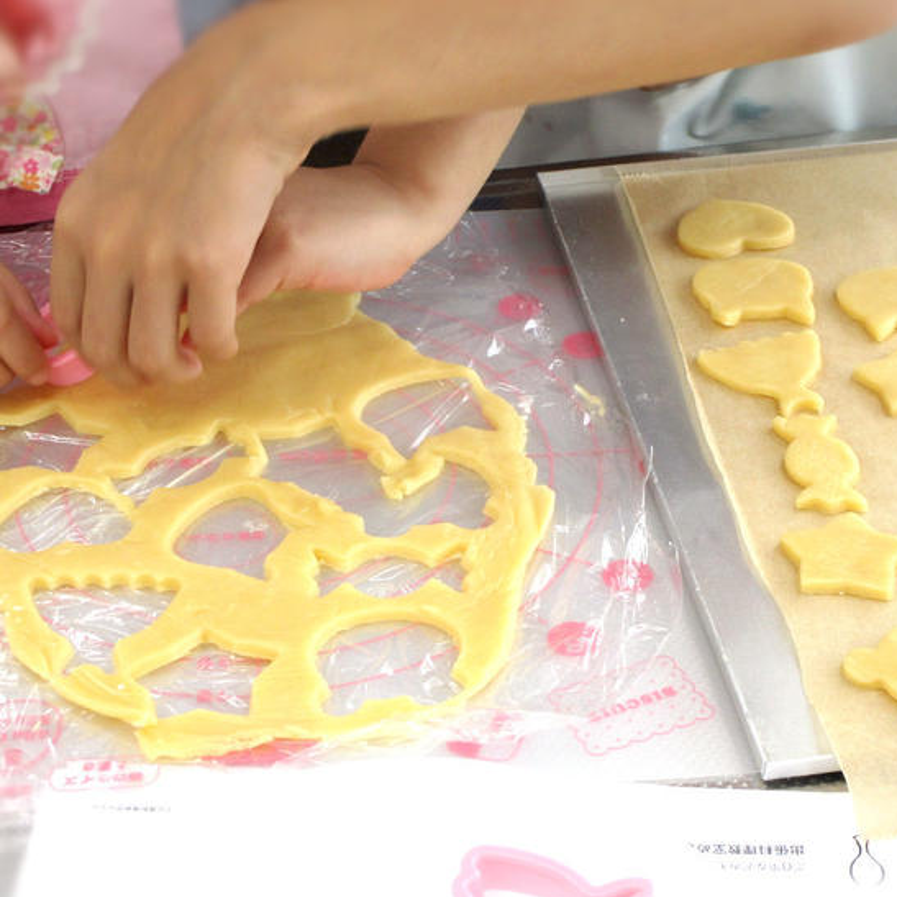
Prompt: Let me know the length of the heart-shaped dough cutout @ x=733, y=228.
Response: In the real world, the longest dimension of the heart-shaped dough cutout @ x=733, y=228 is about 0.052 meters.

Prompt: Which is the closer of the two, the heart-shaped dough cutout @ x=733, y=228 or the star-shaped dough cutout @ x=848, y=558?
Response: Between the star-shaped dough cutout @ x=848, y=558 and the heart-shaped dough cutout @ x=733, y=228, the nearer to the camera turns out to be the star-shaped dough cutout.

